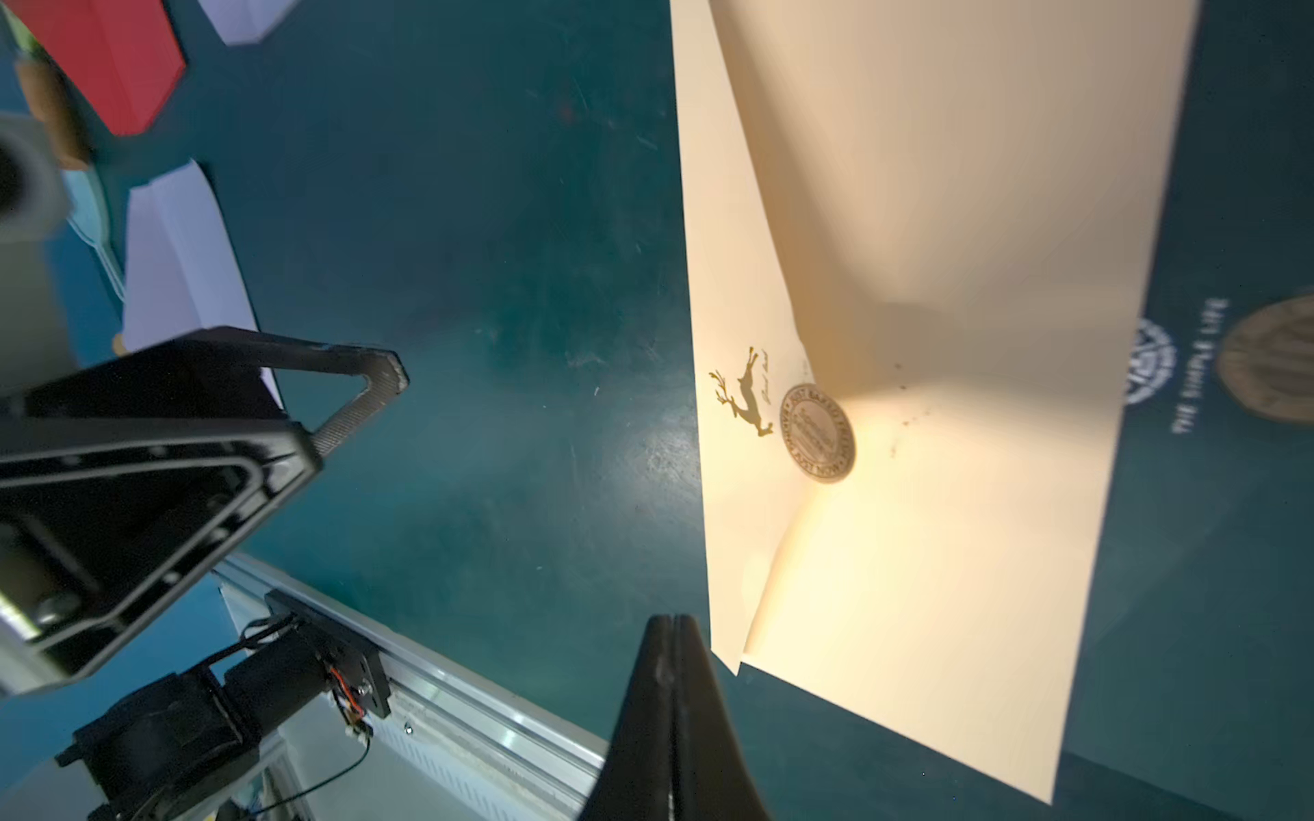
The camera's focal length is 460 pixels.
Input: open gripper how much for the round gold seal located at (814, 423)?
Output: 2.1 cm
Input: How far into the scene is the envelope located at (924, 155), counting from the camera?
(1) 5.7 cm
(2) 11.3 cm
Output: (2)
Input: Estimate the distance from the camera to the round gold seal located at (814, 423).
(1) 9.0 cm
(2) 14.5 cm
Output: (2)
